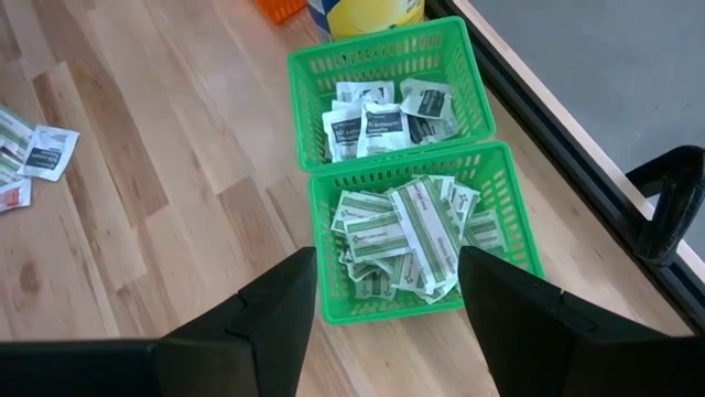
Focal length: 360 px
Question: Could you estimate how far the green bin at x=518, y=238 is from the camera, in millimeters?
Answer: ~254 mm

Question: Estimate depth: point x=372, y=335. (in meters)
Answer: ~0.29 m

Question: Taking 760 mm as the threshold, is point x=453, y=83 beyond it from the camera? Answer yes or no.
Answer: No

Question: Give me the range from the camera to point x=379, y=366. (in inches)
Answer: ~11 in

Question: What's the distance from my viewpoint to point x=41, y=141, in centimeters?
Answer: ~38 cm

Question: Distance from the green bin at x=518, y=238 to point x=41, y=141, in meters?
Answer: ~0.48 m

